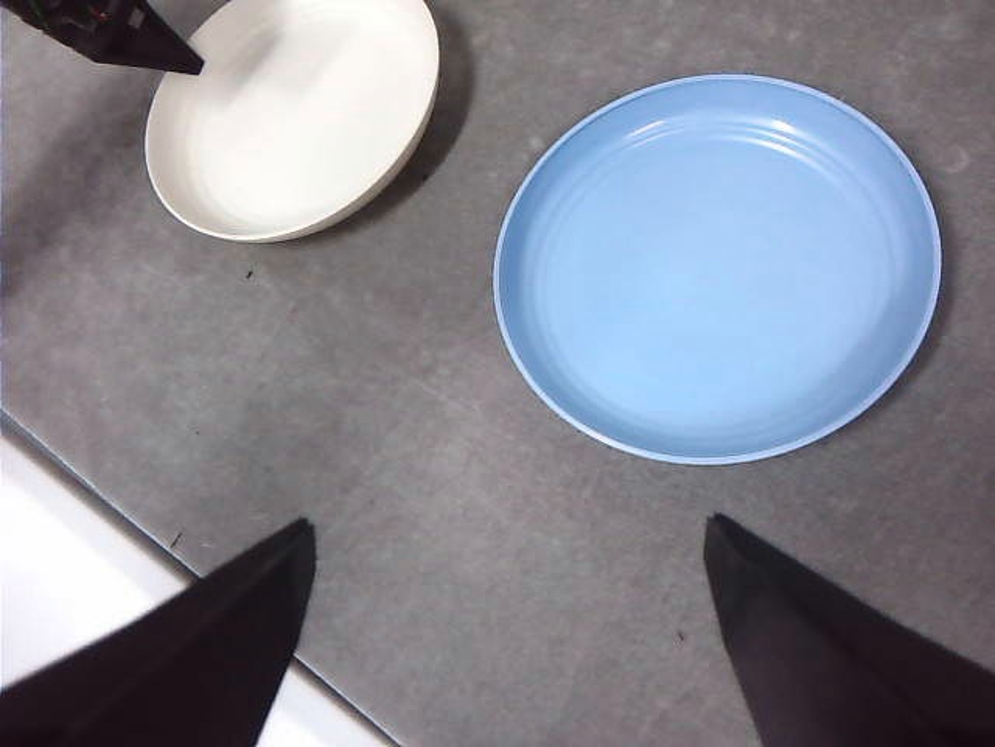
[request] From this view, does the blue plate at (715, 265) appear wider than 50 cm? Return a boolean.
[reply] False
[request] In relation to the blue plate at (715, 265), is the white plate at (297, 117) right or left in the image?
[reply] Left.
[request] On screen, must the white plate at (297, 117) move down or up to reach the blue plate at (715, 265)?
[reply] Down.
